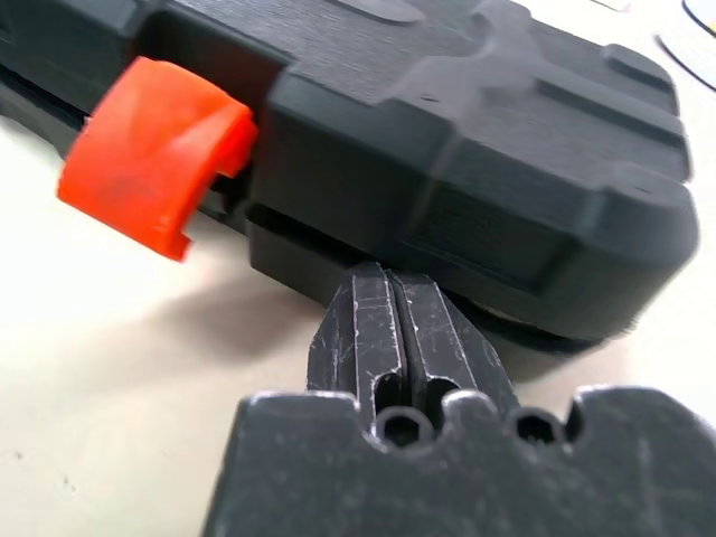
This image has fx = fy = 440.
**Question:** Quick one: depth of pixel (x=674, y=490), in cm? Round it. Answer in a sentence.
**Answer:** Measured from the camera, pixel (x=674, y=490) is 4 cm away.

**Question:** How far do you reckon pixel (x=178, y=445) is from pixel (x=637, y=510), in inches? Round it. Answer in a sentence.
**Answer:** The Euclidean distance from pixel (x=178, y=445) to pixel (x=637, y=510) measures 4 in.

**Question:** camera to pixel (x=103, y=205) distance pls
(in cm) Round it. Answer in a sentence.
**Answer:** From the lens, pixel (x=103, y=205) is about 8 cm away.

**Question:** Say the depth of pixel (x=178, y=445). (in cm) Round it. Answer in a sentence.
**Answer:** The camera sees pixel (x=178, y=445) at a depth of 10 cm.

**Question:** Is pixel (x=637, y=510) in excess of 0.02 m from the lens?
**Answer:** Yes.

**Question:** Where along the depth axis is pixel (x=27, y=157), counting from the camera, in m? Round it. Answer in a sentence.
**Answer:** The distance from the camera to pixel (x=27, y=157) is 0.14 m.

